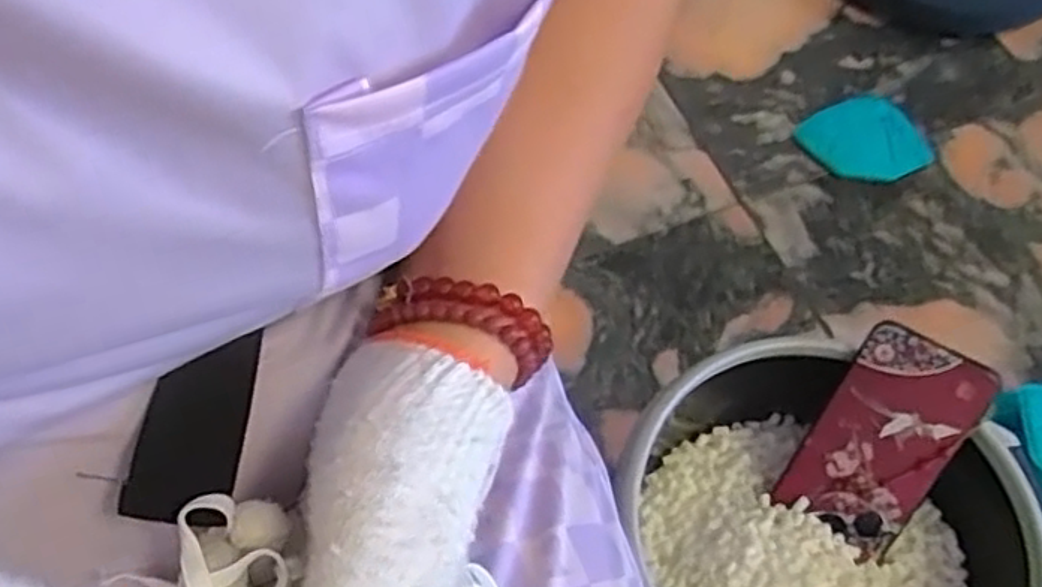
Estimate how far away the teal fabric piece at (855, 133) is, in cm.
99.2
